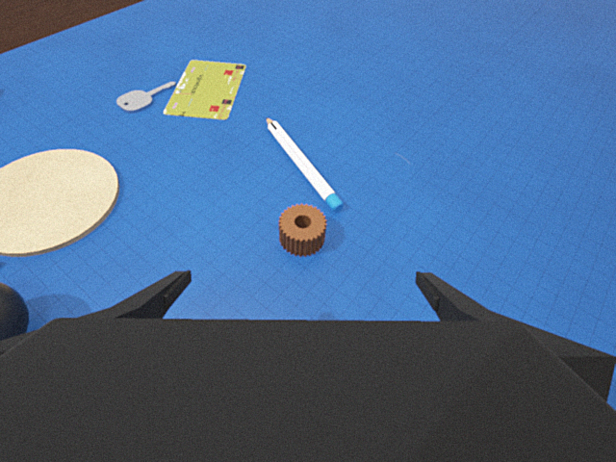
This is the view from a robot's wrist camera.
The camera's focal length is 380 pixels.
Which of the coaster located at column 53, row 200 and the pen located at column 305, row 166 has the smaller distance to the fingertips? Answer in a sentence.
It's the pen.
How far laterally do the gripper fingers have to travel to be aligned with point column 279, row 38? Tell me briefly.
34 mm left.
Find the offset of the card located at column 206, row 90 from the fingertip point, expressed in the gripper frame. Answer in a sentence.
It needs 92 mm left, 88 mm up and 221 mm forward.
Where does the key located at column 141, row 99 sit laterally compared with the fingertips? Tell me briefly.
Around 143 mm left.
